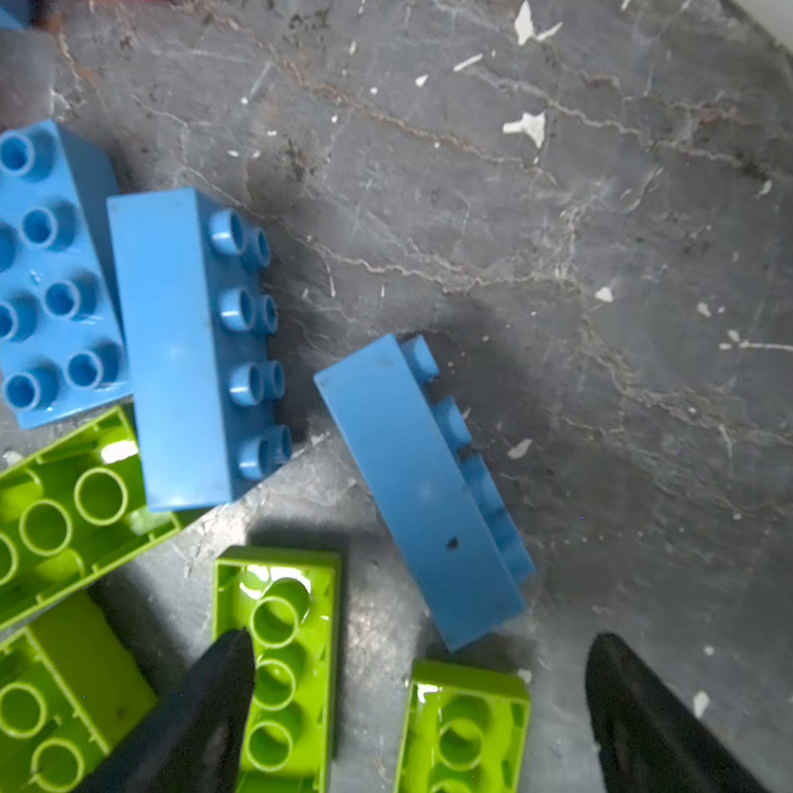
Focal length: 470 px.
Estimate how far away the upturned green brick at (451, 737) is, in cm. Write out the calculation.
Real span ≈ 3.2 cm
Opposite edges: (404, 730), (524, 748)
Span in the image = √((524 - 404)² + (748 - 730)²) = 121 px
Depth = focal length × real span / span in the image = 470 × 3.2 / 121 = 12.4 cm
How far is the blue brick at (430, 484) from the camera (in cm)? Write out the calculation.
Real span ≈ 6.5 cm
Opposite edges: (363, 348), (501, 625)
Span in the image = √((501 - 363)² + (625 - 348)²) = 309 px
Depth = focal length × real span / span in the image = 470 × 6.5 / 309 = 9.9 cm
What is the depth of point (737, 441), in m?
0.128
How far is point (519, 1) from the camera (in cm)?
12.3
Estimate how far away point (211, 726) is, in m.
0.070
